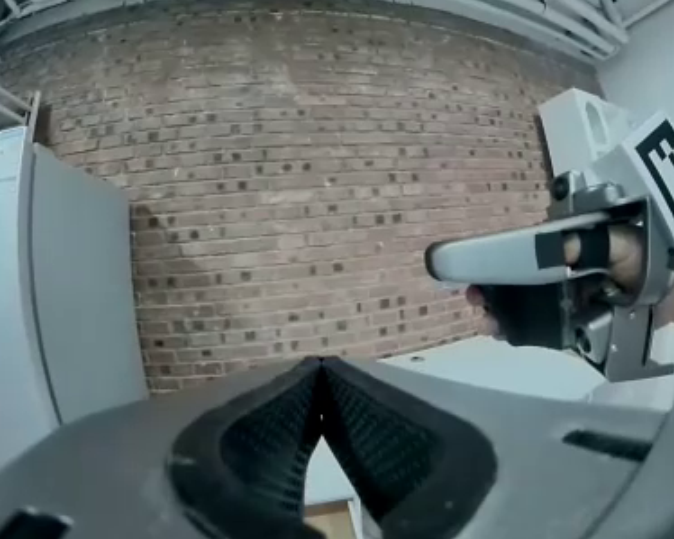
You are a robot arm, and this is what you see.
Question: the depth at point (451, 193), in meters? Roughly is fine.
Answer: I'd estimate 1.21 m.

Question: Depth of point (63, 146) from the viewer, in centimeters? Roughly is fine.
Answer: It's 77 cm away.

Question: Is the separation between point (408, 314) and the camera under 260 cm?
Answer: yes

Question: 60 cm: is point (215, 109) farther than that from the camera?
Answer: yes

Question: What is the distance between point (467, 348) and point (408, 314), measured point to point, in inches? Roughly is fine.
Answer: I'd say 12 in.

